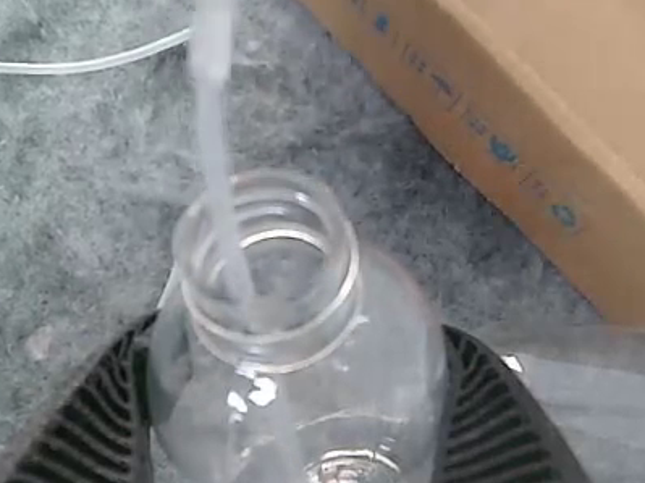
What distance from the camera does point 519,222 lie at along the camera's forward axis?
210 millimetres

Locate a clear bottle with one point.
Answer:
[288, 348]

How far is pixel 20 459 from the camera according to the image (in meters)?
0.093

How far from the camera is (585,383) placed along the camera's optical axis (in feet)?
0.675

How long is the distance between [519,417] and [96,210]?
0.138m

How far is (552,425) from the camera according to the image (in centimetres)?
10.7

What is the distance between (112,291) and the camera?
0.200m

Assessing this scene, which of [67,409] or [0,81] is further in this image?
[0,81]

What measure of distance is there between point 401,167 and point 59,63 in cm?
10.6

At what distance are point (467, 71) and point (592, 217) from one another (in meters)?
0.046

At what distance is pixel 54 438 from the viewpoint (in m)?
0.099

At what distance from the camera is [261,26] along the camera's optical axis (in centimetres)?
22.3

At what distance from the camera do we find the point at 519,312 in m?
0.210

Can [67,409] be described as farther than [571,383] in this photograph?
No

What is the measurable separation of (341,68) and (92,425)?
14.6 cm

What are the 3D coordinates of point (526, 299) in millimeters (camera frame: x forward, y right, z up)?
(211, 58, -17)

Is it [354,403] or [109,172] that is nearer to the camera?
[354,403]

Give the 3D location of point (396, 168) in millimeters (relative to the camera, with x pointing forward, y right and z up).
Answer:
(217, 22, 22)
